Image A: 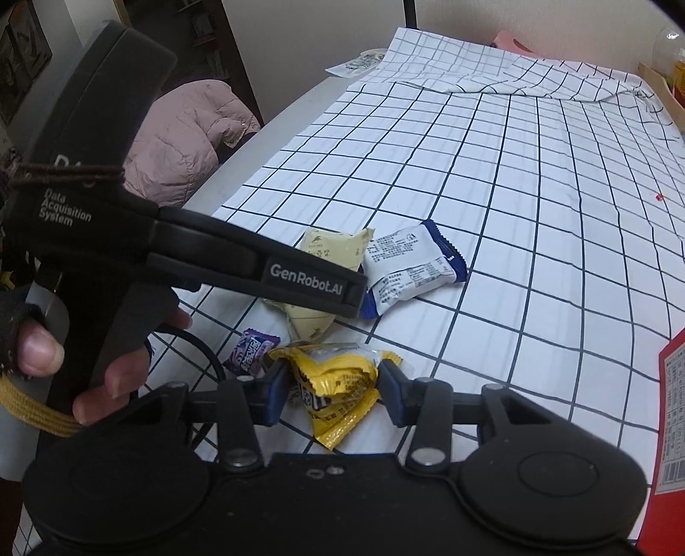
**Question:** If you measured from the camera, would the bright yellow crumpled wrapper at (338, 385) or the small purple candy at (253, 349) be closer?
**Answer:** the bright yellow crumpled wrapper

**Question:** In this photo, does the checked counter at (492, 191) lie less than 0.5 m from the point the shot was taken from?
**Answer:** yep

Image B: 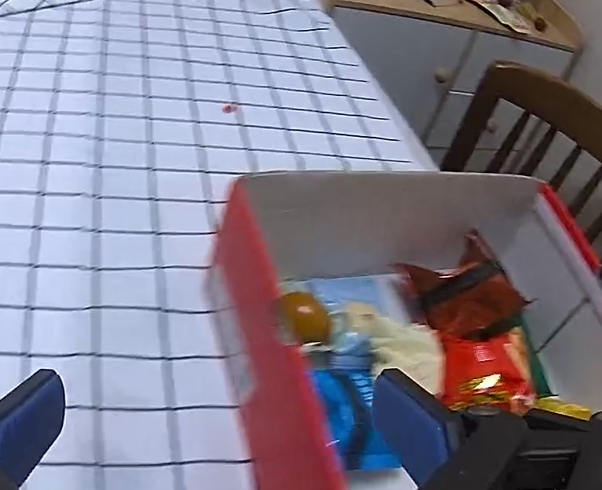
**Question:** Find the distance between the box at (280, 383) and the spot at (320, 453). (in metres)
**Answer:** ~0.053 m

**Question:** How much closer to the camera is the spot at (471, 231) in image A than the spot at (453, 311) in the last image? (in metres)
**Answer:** 0.201 m

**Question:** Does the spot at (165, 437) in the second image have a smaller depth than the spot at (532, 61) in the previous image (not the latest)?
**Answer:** yep

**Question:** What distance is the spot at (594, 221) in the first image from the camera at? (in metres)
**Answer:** ~0.226 m

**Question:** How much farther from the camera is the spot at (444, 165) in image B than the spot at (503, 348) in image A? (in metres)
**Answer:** 0.865 m

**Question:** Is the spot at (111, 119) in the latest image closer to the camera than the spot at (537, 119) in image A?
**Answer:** nope

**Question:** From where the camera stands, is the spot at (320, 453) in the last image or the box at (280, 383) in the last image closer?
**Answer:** the spot at (320, 453) in the last image

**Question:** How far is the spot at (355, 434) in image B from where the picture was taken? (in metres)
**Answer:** ~0.341 m

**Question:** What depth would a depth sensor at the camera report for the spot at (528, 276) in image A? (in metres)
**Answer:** ~0.209 m

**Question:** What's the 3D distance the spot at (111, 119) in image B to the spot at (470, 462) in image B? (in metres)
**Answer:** ~0.522 m

